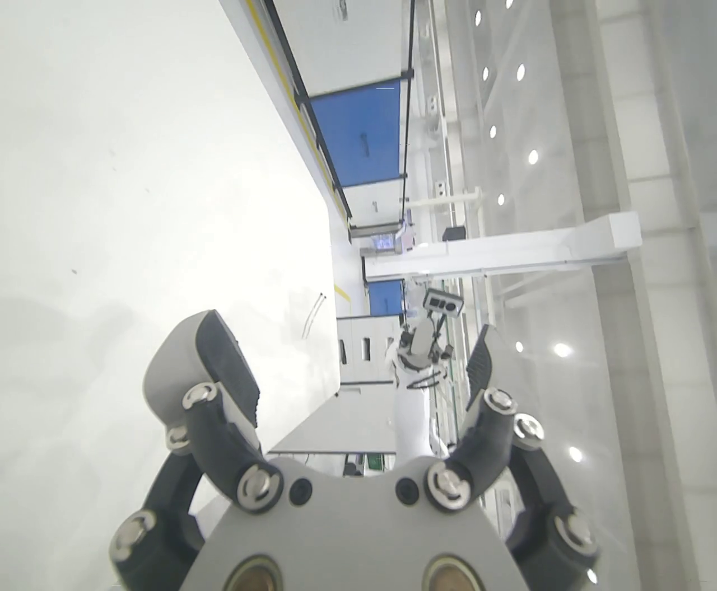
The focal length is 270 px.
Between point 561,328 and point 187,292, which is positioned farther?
point 561,328

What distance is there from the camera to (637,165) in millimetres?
2348

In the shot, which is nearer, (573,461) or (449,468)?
(449,468)

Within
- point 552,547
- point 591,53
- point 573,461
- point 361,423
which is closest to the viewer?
point 552,547

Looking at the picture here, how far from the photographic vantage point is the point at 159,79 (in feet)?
0.722

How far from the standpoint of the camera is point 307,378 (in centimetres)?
55.7

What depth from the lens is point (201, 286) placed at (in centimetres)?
26.4

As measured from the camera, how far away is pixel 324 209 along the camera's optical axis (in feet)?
2.573

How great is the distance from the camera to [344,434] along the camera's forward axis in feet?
4.318

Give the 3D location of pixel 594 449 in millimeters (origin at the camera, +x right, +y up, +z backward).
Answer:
(2952, -1654, -2995)

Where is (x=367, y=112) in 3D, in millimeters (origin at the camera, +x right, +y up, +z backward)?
(150, 1843, -2328)

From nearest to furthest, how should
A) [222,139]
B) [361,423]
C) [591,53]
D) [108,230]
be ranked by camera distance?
1. [108,230]
2. [222,139]
3. [361,423]
4. [591,53]

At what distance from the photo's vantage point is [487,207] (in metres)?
4.660

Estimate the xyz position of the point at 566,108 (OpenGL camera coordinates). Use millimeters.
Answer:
(2617, 2501, -2999)

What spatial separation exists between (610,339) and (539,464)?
3987 mm

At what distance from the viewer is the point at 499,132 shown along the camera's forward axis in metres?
4.225

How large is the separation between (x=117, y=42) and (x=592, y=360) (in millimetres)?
4246

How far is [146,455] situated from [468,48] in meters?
6.682

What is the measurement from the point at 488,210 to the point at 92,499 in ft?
18.281

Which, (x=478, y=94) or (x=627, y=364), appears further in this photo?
(x=478, y=94)

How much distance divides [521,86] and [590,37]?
112.7cm

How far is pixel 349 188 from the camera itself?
136.04 inches

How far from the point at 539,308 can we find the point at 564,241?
1.314m
